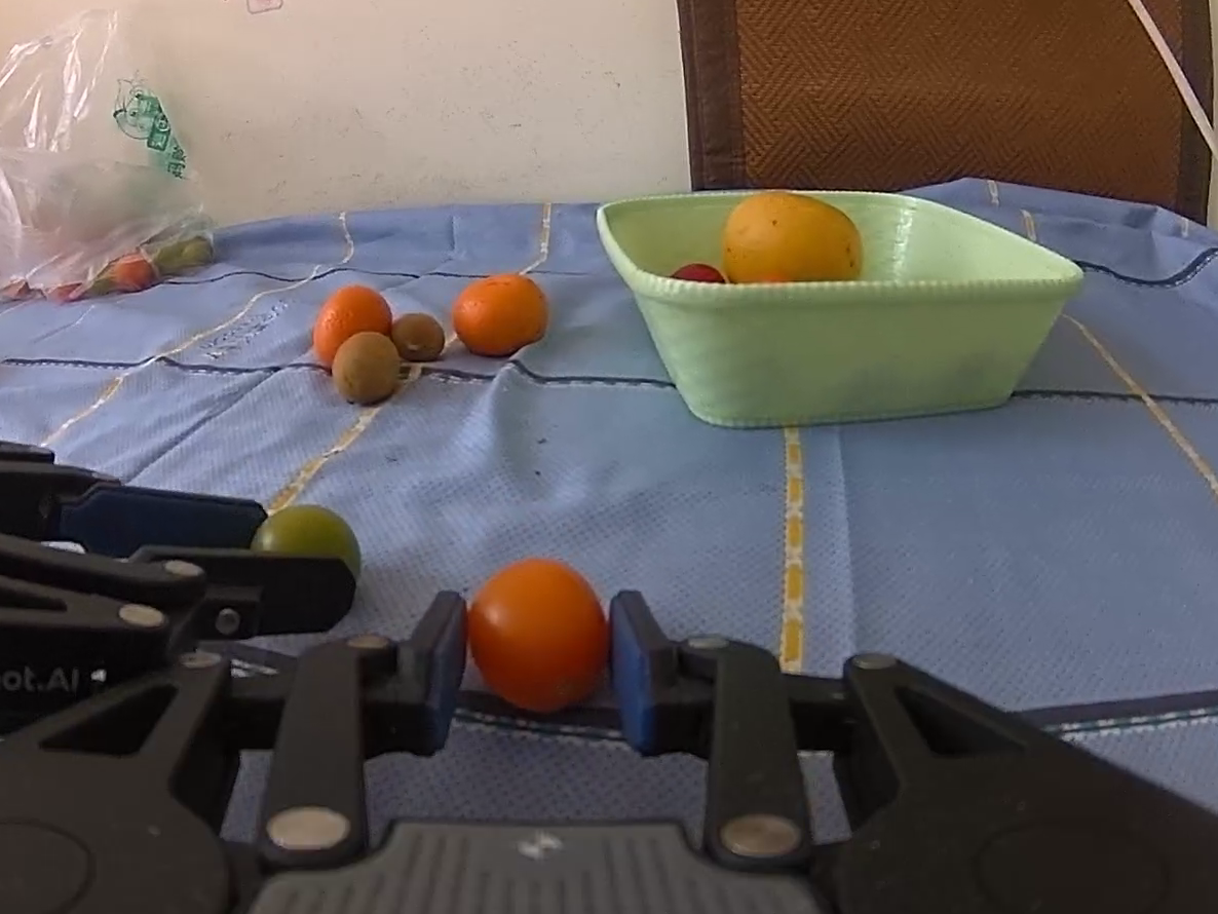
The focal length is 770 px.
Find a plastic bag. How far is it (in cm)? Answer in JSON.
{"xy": [63, 184], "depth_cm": 50.5}
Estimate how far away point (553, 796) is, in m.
0.14
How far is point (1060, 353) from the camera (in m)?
0.28
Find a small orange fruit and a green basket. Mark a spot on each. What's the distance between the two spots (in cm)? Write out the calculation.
Small orange fruit: pixel (501, 314), depth ≈ 32.1 cm
Green basket: pixel (952, 305), depth ≈ 21.4 cm
Gap across the image ≈ 14.6 cm
Depth gap = 32.1 − 21.4 = 10.7 cm
Total distance = √(gap across the image² + depth gap²) = √(14.6² + 10.7²) = 18.1 cm
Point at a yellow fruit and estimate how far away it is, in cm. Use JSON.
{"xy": [775, 235], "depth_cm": 29.7}
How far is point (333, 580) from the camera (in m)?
0.17
